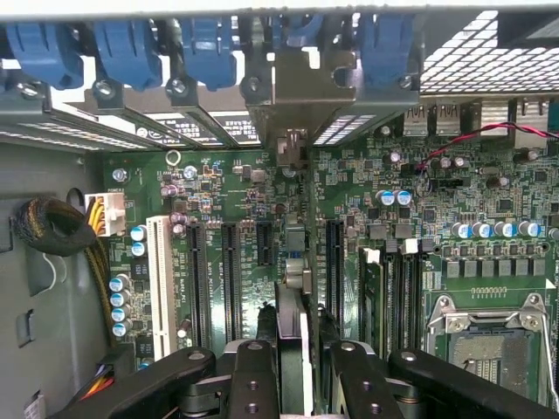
Depth reading at the blue latches near 205,44 in centimeters? No need to be exact. Spell it out. -> eight centimetres
Checking: how far is the green motherboard near 489,192 from my camera right now in centimeters? No need to be exact. Spell it out. -> twenty centimetres
Work out which of the spot at 95,133 and the spot at 234,20 is closer to the camera. -> the spot at 234,20
Give the depth of the spot at 529,305 relative to the camera. [centimeters] No need to be exact. Spell it out. -> twenty-one centimetres
The green motherboard near 489,192 from the spot at 179,284, distance in centimeters? No need to be exact. Spell it out. -> nineteen centimetres
Depth reading at the spot at 179,284 in centimeters? No need to be exact. Spell it out. -> twenty-one centimetres
